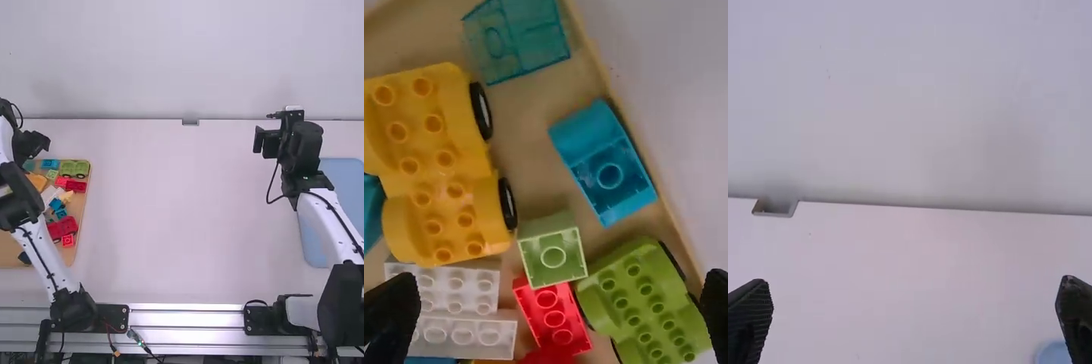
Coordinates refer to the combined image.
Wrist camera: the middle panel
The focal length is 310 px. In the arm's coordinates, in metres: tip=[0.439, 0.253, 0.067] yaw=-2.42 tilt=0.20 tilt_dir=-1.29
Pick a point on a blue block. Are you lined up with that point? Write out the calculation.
Blue block: at (605, 164)
Where the gripper would land: (547, 197)
Offset right in the picture: about 0.028 m
Offset up in the picture: about 0.023 m
Picture right, in the arm's axes = (cos(yaw), sin(yaw)) = (cos(-2.42), sin(-2.42)) = (-0.751, -0.661)
Picture up, in the arm's axes = (-sin(yaw), cos(yaw)) = (0.661, -0.751)
Move = offset right * picture right + offset up * picture up = 0.028 * (-0.751, -0.661) + 0.023 * (0.661, -0.751) = (-0.006, -0.036) m
Goal = tip + move = (0.439, 0.253) + (-0.006, -0.036) = (0.433, 0.217) m
Distance to move = sqrt((-0.006)^2 + (-0.036)^2) = 0.036 m
Lined up (within 0.02 m)? 0.036 >= 0.02, so no
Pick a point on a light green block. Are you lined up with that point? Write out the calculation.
Light green block: at (553, 255)
Where the gripper would land: (547, 197)
Offset right in the picture: about 0.002 m
Offset up in the picture: about -0.028 m
Picture right, in the arm's axes = (cos(yaw), sin(yaw)) = (cos(-2.42), sin(-2.42)) = (-0.751, -0.661)
Picture up, in the arm's axes = (-sin(yaw), cos(yaw)) = (0.661, -0.751)
Move = offset right * picture right + offset up * picture up = 0.002 * (-0.751, -0.661) + (-0.028) * (0.661, -0.751) = (-0.020, 0.020) m
Goal = tip + move = (0.439, 0.253) + (-0.020, 0.020) = (0.419, 0.273) m
Distance to move = sqrt((-0.020)^2 + 0.020^2) = 0.028 m
Lined up (within 0.02 m)? 0.028 >= 0.02, so no
